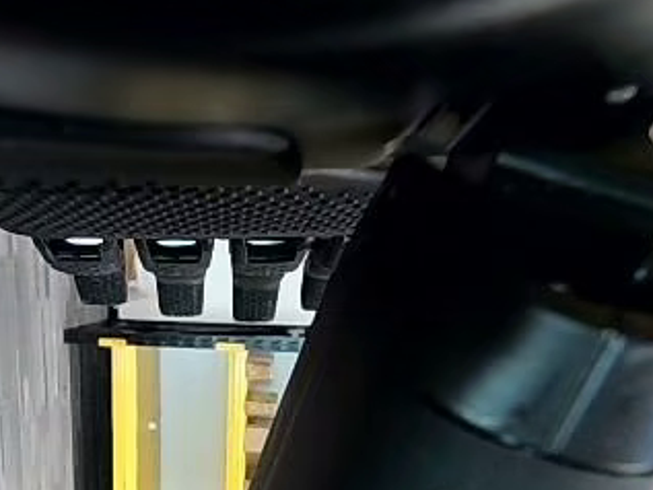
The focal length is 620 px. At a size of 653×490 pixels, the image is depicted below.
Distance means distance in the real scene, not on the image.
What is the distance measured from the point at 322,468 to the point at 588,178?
3.3 centimetres

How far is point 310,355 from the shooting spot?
0.209 ft

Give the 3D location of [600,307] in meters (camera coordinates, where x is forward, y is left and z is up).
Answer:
(0.052, -0.021, -0.005)

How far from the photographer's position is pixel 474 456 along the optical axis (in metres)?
0.05

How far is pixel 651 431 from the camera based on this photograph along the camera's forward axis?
54 mm

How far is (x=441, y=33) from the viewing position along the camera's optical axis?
0.169ft

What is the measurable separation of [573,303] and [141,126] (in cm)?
3.8

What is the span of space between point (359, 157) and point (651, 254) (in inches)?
1.00

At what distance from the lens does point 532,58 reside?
53mm

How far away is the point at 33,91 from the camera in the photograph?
0.169 ft

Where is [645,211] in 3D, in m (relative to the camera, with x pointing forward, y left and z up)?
(0.054, -0.024, 0.002)

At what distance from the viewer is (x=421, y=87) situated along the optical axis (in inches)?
2.16

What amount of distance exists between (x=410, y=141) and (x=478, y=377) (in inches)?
0.85

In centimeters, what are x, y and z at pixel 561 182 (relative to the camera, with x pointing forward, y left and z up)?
(5.5, -1.8, 0.4)

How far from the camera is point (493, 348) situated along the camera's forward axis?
0.05 meters

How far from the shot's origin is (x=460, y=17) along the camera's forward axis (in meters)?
0.05

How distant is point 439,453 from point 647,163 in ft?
0.09
